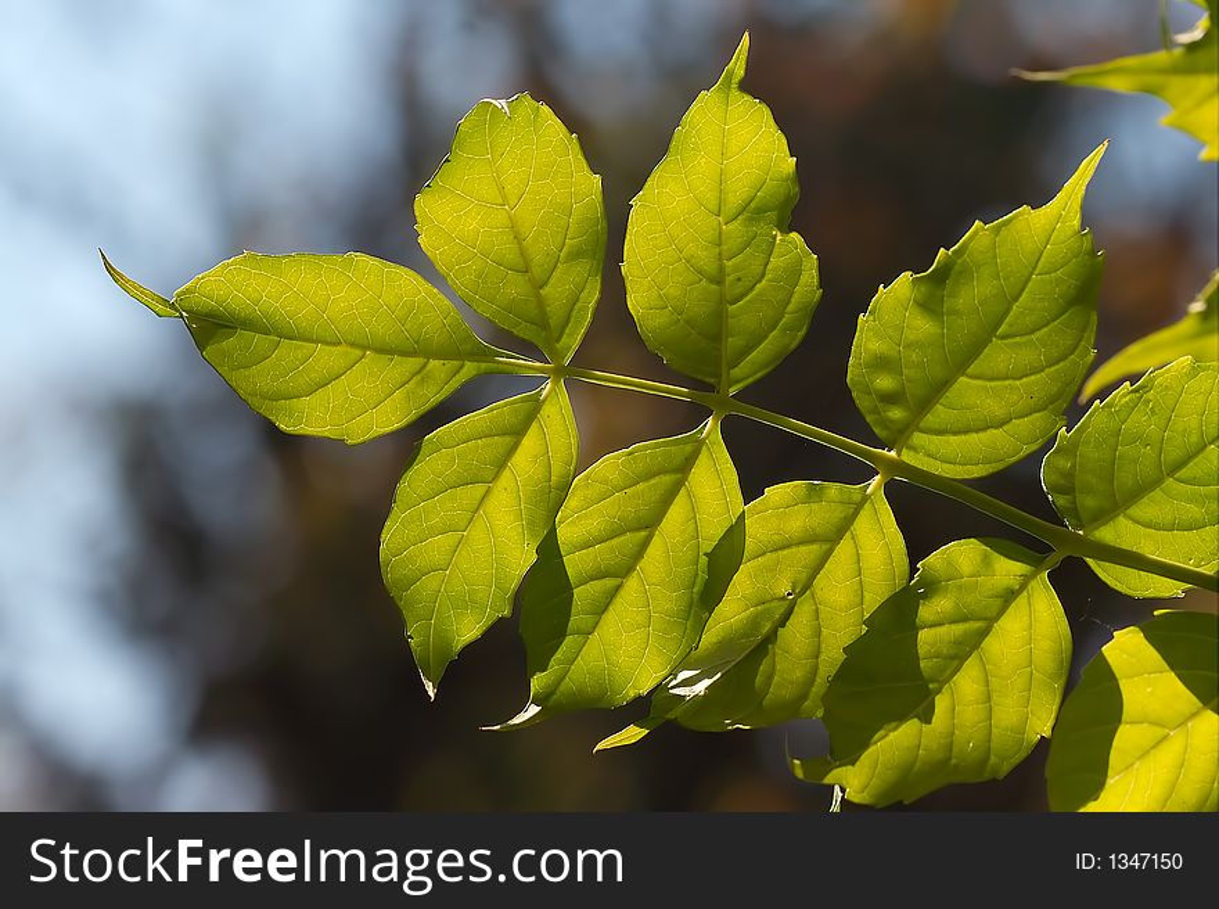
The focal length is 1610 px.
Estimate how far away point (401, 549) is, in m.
0.259
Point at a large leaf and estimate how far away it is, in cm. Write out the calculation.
Position in the image: (331, 341)
Opposite edges: (121, 286), (509, 369)
Size in pixels = √((509 - 121)² + (369 - 286)²) = 397 px
Actual size ≈ 6.5 cm
Distance from the camera = focal length · actual size / size in pixels = 1610 · 6.5 / 397 = 26.4 cm
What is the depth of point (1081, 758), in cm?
24.8
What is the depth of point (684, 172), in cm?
26.0
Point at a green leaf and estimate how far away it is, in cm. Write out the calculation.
Position in the image: (722, 243)
Opposite edges: (719, 390), (747, 35)
Size in pixels = √((747 - 719)² + (390 - 35)²) = 356 px
Actual size ≈ 5.8 cm
Distance from the camera = focal length · actual size / size in pixels = 1610 · 5.8 / 356 = 26.2 cm
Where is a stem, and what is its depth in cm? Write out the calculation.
Position in the image: (898, 471)
Opposite edges: (510, 360), (1214, 582)
Size in pixels = √((1214 - 510)² + (582 - 360)²) = 738 px
Actual size ≈ 11.7 cm
Distance from the camera = focal length · actual size / size in pixels = 1610 · 11.7 / 738 = 25.5 cm
